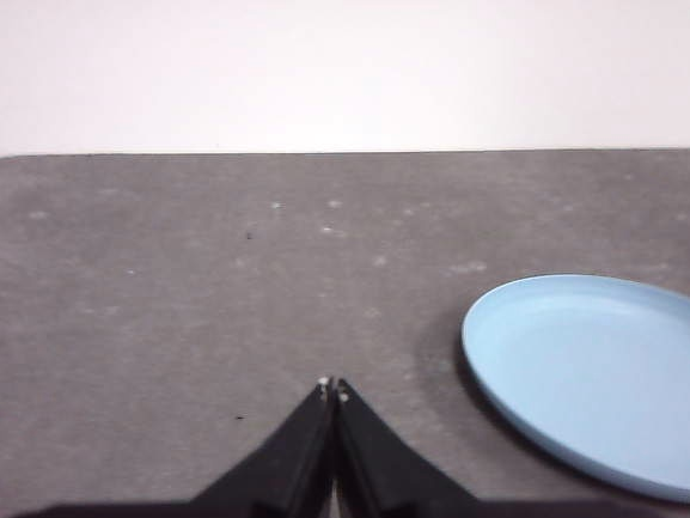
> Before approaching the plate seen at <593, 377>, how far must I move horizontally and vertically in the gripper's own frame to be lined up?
right: 16.4 cm and down: 10.1 cm
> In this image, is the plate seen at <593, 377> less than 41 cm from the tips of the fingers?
yep
